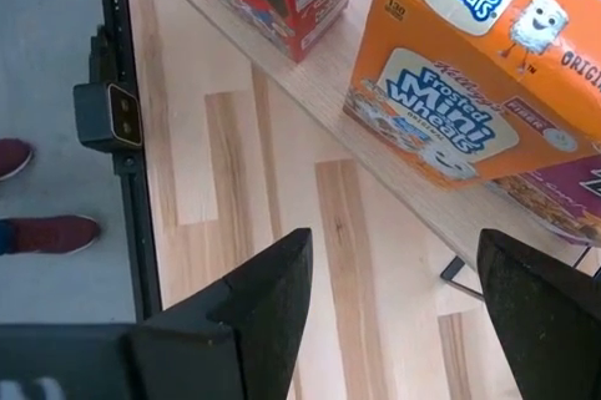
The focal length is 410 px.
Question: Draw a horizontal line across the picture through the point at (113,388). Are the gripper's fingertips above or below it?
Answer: Above

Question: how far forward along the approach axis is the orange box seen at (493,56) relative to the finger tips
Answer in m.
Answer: 0.007m

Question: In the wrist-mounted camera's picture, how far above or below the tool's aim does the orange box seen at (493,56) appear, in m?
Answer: Up by 0.049m

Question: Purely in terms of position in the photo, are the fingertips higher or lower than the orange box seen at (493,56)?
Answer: Lower

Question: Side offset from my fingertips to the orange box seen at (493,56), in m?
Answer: Right by 0.022m

